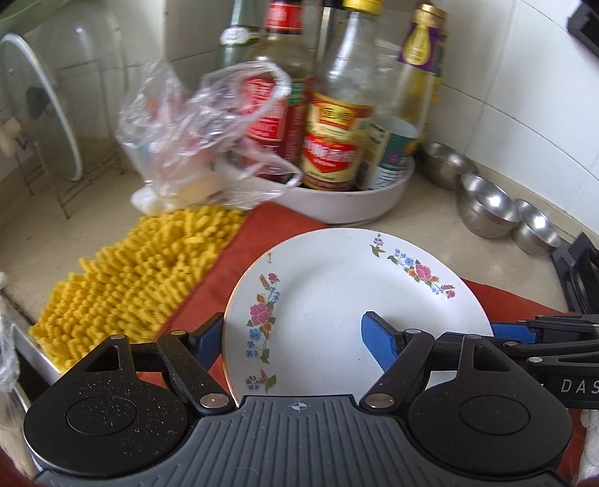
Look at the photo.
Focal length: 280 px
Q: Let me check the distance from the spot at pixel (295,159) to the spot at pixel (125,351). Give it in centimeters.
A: 24.7 centimeters
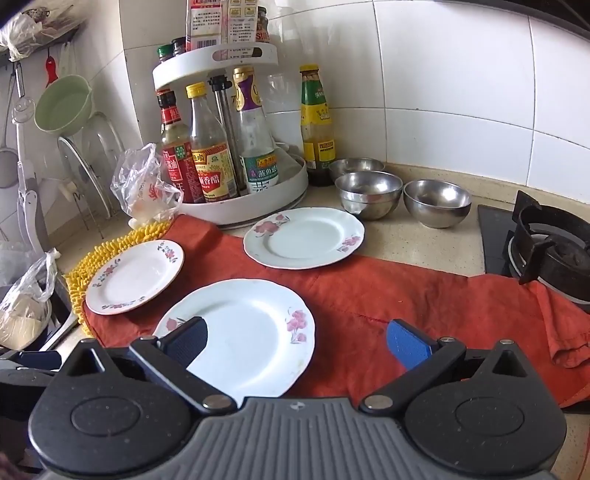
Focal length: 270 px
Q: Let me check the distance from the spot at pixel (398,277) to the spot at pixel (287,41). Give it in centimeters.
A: 56.6 centimeters
